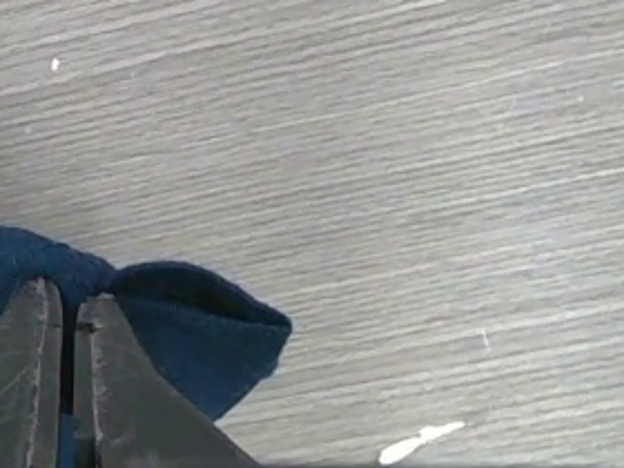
Compute the depth of the point at (266, 67) in camera coordinates. Measure in meters.
Answer: Measured from the camera, the point at (266, 67) is 0.314 meters away.
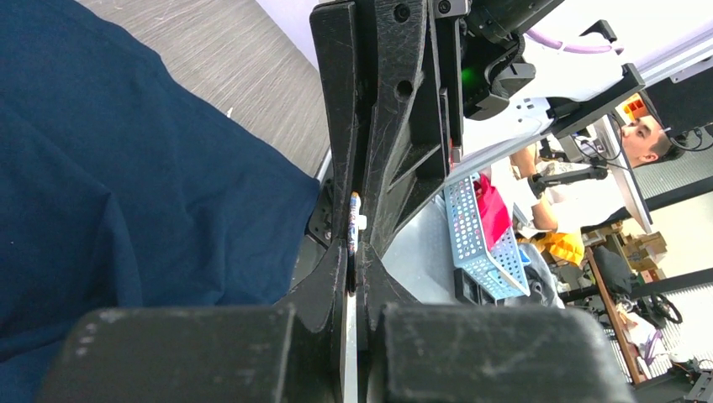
Compute the depth of the point at (466, 384) in camera coordinates. Measure in meters.
Answer: Measured from the camera, the point at (466, 384) is 0.030 meters away.
